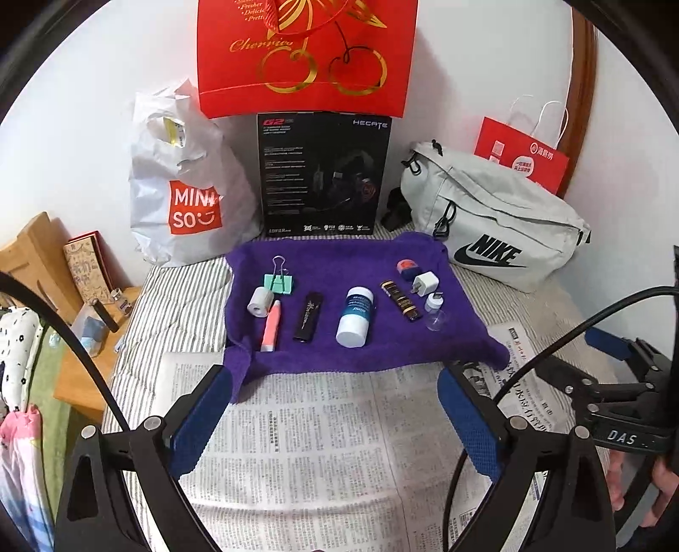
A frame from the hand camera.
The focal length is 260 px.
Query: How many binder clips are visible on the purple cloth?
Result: One
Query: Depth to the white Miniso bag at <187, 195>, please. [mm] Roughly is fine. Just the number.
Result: 312
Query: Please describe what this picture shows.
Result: A gripper's jaws extend over a newspaper-covered surface, beyond which small items rest on a purple cloth in front of several bags and a black box.
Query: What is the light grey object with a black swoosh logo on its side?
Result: A Nike bag
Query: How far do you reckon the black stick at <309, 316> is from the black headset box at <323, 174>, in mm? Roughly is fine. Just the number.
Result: 234
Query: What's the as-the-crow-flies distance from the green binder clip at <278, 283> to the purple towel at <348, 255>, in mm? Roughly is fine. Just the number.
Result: 126
